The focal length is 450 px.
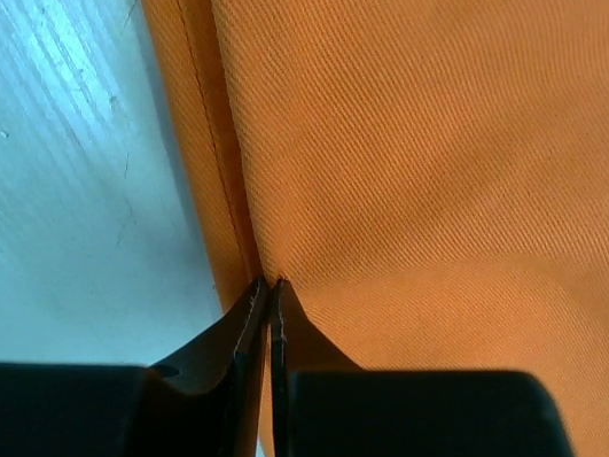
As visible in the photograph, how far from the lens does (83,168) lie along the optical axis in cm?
12.5

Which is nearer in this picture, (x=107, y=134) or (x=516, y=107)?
(x=107, y=134)

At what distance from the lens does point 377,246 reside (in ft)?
0.48

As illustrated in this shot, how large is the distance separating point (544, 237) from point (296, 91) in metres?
0.11

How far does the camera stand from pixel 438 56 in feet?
0.43

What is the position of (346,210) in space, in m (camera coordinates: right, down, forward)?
(0.013, -0.006, 0.142)

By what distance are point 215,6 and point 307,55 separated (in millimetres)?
27

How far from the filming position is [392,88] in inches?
5.17

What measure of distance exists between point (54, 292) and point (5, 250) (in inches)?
0.78

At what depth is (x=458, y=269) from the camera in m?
0.17

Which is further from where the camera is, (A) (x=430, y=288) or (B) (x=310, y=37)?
(A) (x=430, y=288)

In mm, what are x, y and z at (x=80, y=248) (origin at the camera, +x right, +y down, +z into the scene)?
(-69, 6, 136)

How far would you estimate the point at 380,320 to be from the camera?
0.542ft

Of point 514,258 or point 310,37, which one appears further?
point 514,258

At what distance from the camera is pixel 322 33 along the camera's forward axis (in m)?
0.12

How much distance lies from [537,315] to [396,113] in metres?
0.11

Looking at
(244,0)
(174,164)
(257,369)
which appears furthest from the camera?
(174,164)

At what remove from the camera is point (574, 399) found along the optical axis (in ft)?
0.72

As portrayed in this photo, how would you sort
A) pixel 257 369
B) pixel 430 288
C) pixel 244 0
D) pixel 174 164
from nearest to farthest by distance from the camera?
pixel 257 369 < pixel 244 0 < pixel 174 164 < pixel 430 288

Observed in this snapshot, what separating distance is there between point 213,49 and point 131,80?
2.3 cm

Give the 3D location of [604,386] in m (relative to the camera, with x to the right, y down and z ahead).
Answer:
(0.146, 0.077, 0.219)

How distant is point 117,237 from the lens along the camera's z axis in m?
0.14

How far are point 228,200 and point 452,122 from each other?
7.2 centimetres
